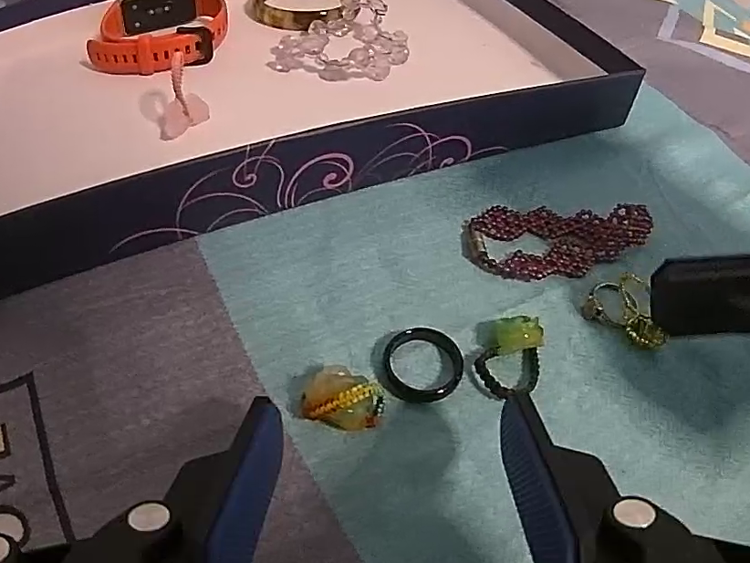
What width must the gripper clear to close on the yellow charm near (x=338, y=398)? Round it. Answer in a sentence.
The real-world width of the yellow charm near (x=338, y=398) is close to 2 centimetres.
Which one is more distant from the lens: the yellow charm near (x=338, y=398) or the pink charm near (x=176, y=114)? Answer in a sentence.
Depth comparison of the yellow charm near (x=338, y=398) and the pink charm near (x=176, y=114): the farther is the pink charm.
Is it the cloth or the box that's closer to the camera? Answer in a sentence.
In the comparison between the cloth and the box, the closer to the camera is the cloth.
